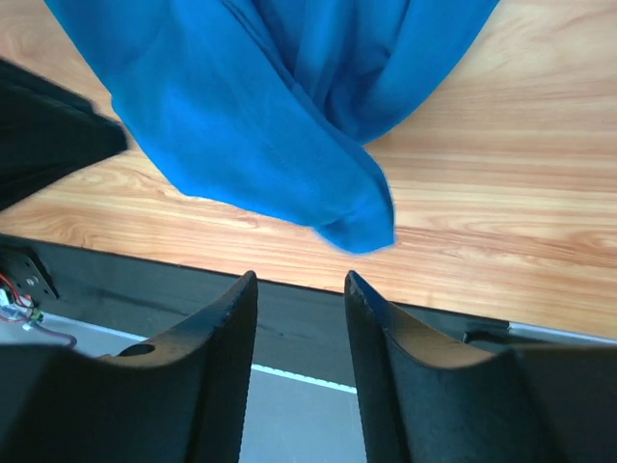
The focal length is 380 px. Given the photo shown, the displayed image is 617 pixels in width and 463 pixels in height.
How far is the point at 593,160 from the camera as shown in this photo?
0.178 metres

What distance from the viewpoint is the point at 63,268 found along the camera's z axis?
385 mm

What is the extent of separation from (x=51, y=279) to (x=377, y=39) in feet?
1.358

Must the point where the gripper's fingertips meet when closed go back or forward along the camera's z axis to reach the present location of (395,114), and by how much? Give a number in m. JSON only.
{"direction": "forward", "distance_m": 0.035}

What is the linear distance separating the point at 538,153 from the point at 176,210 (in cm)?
23.9

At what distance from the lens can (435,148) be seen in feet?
0.650

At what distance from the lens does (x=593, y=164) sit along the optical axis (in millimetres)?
179

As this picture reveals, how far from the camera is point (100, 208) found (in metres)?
0.313

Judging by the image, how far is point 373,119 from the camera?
189 mm

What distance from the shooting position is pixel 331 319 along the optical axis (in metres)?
0.304

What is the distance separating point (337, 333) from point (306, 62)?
217 mm

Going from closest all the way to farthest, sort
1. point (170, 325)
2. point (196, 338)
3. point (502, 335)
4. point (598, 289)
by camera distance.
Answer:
point (196, 338) < point (598, 289) < point (502, 335) < point (170, 325)

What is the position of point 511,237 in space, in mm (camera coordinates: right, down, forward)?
(121, 5, 216)

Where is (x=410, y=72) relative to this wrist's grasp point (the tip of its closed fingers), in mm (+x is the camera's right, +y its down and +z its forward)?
(49, -91, 19)

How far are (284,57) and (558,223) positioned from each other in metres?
0.171

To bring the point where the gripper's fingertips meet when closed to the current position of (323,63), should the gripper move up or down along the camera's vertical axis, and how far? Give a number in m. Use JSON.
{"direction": "up", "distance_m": 0.095}

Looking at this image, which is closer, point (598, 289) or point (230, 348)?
point (230, 348)

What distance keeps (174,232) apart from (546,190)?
25.7 centimetres

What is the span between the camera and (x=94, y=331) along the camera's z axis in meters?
0.444

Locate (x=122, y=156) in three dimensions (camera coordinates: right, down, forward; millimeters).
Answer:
(-132, -53, 269)

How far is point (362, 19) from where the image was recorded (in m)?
0.166

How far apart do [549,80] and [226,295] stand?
167 millimetres

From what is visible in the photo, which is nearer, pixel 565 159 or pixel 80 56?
pixel 565 159

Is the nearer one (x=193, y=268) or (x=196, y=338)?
(x=196, y=338)

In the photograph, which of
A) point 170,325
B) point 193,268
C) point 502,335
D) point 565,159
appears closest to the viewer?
point 565,159

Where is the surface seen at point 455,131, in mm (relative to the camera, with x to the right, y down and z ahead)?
(77, -50, 190)

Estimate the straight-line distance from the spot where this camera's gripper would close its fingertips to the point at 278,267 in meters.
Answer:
0.143
